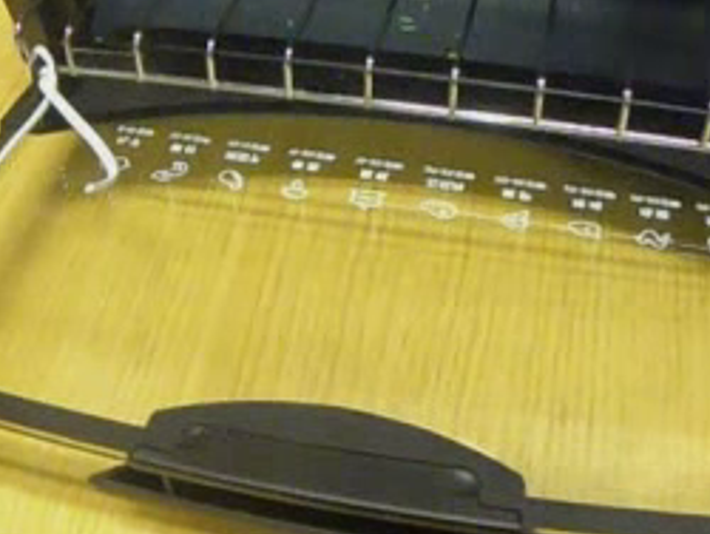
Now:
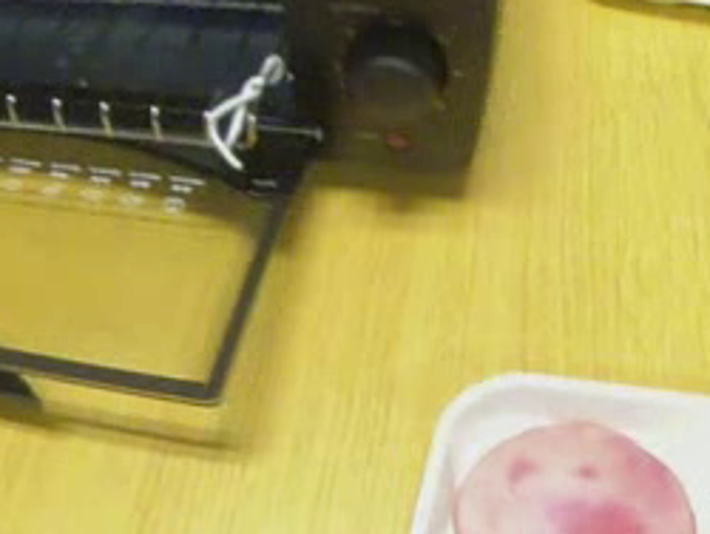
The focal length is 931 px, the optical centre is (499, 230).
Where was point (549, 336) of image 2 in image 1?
out of view
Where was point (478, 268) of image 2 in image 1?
out of view
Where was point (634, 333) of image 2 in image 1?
out of view
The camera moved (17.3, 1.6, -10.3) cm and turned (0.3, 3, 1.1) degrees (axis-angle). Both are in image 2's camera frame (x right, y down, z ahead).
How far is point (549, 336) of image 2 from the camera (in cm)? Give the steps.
Match in image 1: out of view, so can't triangulate
Depth ≈ 36.6 cm
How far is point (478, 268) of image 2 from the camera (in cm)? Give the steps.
Match in image 1: out of view, so can't triangulate
Depth ≈ 38.9 cm
